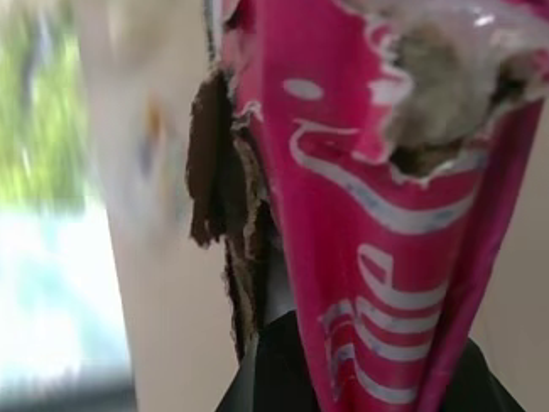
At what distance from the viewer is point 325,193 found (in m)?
0.06

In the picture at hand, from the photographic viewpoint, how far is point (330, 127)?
0.189 ft

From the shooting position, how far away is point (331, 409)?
6.3cm

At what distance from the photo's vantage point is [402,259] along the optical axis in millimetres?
55

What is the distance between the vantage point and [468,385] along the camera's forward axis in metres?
0.07

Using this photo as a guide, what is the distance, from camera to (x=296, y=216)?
59mm

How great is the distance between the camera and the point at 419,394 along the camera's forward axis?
0.06 m

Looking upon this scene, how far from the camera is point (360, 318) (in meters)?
0.06

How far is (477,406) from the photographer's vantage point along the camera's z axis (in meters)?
0.07
